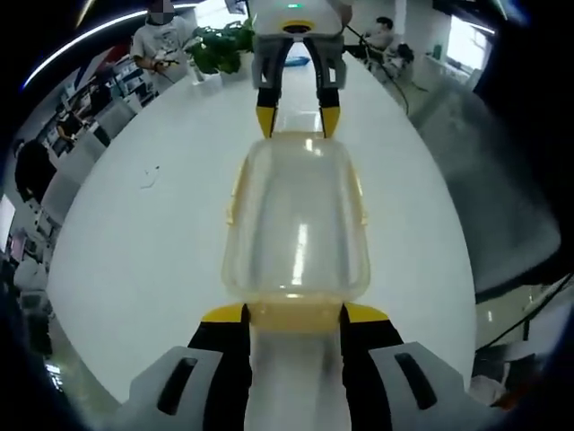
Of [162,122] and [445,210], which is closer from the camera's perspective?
[445,210]

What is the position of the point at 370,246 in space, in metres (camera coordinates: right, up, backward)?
(0.095, -0.038, -0.217)

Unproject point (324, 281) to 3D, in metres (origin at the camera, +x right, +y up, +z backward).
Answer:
(0.031, -0.066, -0.180)

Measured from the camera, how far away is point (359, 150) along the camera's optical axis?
310 millimetres

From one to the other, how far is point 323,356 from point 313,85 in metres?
0.649

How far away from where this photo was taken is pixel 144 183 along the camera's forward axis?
31.8 centimetres

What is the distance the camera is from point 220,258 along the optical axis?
22.2cm

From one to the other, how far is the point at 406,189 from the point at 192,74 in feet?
3.326

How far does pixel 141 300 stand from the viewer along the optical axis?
0.622 ft

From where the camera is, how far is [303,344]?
0.164 meters

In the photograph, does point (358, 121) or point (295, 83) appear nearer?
point (358, 121)

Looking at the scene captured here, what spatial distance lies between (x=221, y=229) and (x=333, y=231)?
146 mm

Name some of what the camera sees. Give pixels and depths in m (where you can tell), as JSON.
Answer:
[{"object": "white table", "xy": [144, 241], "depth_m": 0.241}, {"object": "long-side latches", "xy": [235, 193]}, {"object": "clear container", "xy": [296, 224]}]

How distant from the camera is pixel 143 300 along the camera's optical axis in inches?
7.47

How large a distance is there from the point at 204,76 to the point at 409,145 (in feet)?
3.051

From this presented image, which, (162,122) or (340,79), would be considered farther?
(162,122)

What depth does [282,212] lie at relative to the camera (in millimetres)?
224

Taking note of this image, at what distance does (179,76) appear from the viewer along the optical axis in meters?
0.918
